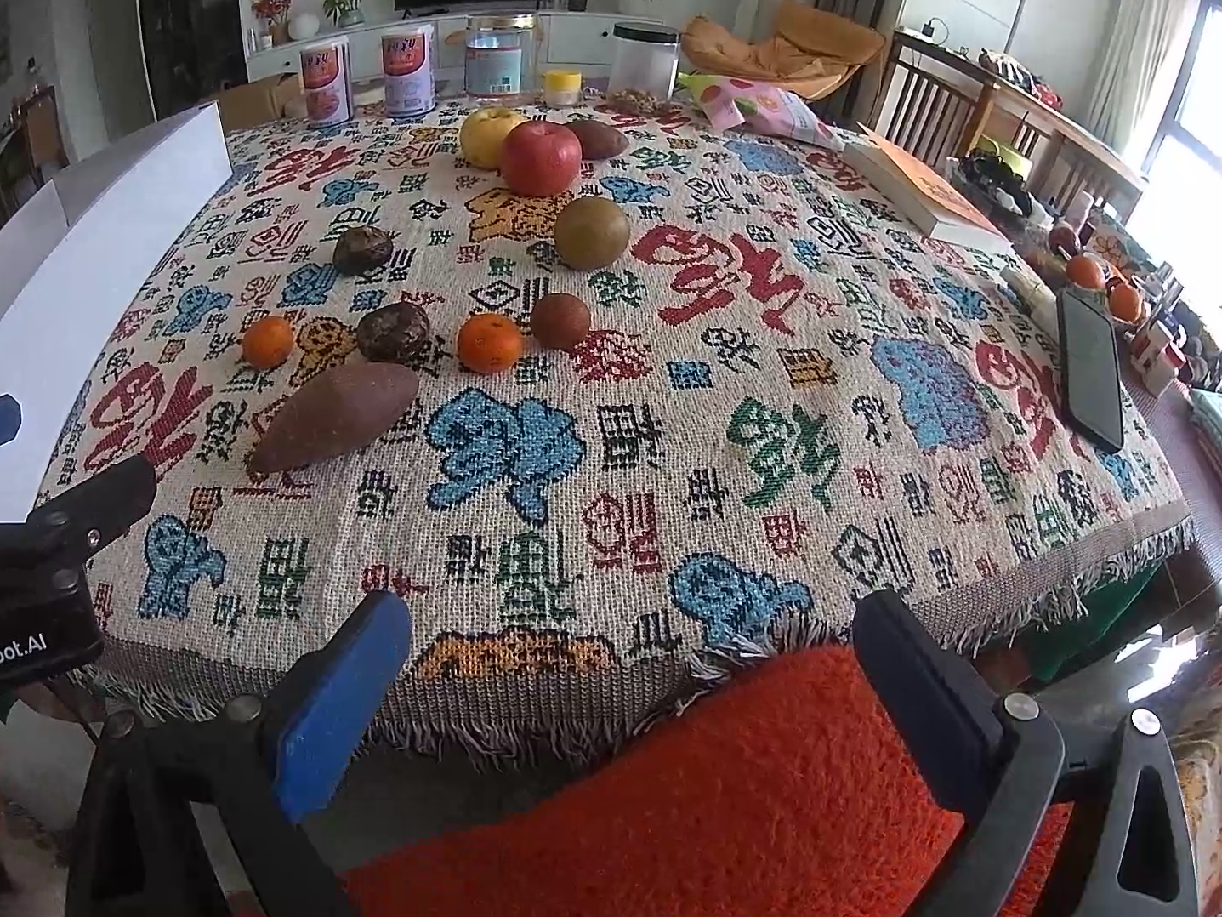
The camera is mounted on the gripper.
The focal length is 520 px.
In top-left-origin pixel coordinates, would checking whether the y of the small brown fruit seen at column 561, row 320 exceeds the y of the yellow apple seen at column 485, row 128 return true?
(A) yes (B) no
A
If a sensor reports each object's distance from the lens in meters, which reading would be higher, the small brown fruit seen at column 561, row 320 or the yellow apple seen at column 485, row 128?
(A) the small brown fruit (B) the yellow apple
B
Suppose the small brown fruit seen at column 561, row 320 gets the label 'larger item' and the red apple seen at column 542, row 155 gets 'smaller item'. Is that labeling mistaken?
(A) yes (B) no
A
With a single light equally far from each, which of the red apple seen at column 542, row 155 or the small brown fruit seen at column 561, row 320 would shade a bigger patch of the surface behind it?
(A) the small brown fruit (B) the red apple
B
